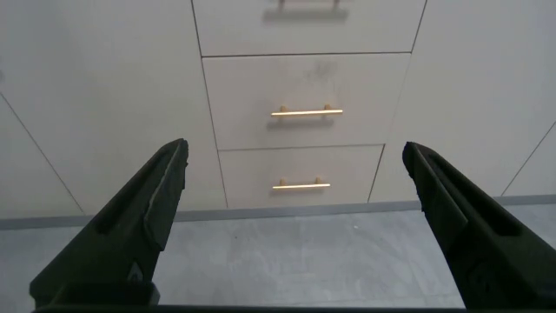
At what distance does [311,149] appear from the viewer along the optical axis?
75.8 cm

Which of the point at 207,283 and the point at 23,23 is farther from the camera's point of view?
the point at 207,283

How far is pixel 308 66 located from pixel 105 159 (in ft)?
1.803

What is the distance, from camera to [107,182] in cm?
76.5

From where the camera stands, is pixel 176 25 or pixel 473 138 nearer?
pixel 176 25

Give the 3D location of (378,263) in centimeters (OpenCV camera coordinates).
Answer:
(28.1, 29.6, 78.1)

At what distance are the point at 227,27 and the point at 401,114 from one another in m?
0.469

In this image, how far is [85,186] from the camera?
2.522 feet

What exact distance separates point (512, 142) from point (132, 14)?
1.025 meters

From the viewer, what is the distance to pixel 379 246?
0.824 m

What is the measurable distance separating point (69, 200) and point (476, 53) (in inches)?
43.51

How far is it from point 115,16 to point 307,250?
2.331 feet

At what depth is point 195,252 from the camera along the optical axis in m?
0.800

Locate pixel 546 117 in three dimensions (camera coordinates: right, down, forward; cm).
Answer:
(74.5, -10.6, 77.5)

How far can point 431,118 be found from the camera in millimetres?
735

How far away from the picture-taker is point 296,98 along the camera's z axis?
65.1 cm

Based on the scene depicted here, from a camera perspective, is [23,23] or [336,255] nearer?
[23,23]

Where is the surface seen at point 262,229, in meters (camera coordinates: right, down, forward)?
(-0.042, 0.224, 0.861)

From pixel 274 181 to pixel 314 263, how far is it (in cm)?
25.3

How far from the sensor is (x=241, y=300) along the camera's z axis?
710 millimetres

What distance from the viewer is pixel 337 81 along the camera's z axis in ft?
2.083
